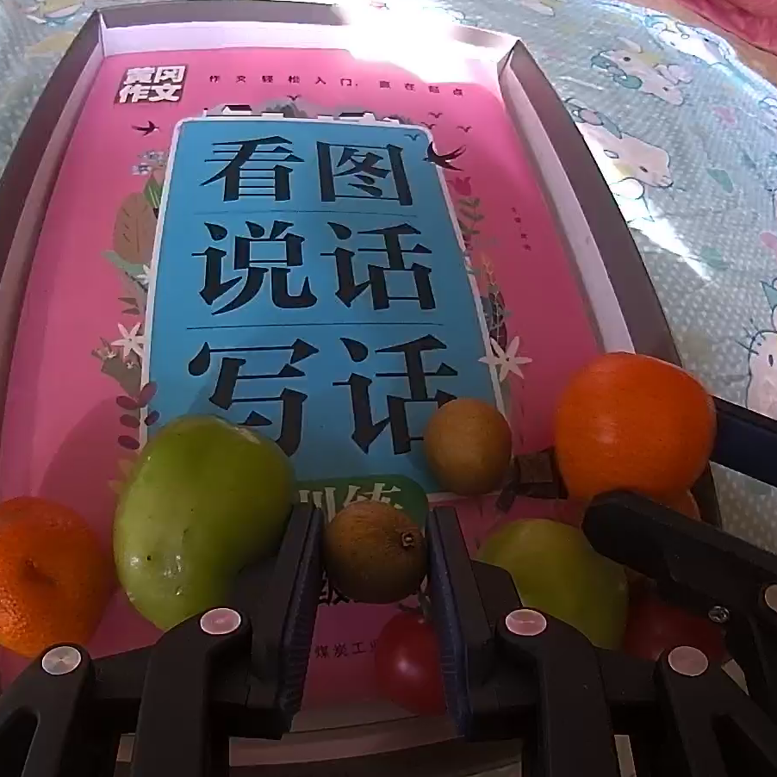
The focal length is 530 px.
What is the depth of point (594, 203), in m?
0.194
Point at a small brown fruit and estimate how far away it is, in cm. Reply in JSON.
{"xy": [373, 545], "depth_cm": 10.5}
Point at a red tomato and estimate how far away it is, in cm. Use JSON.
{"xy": [407, 646], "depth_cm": 11.1}
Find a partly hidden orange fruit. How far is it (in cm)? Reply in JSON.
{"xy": [38, 573], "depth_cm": 9.1}
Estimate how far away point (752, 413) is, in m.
0.121
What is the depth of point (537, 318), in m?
0.186
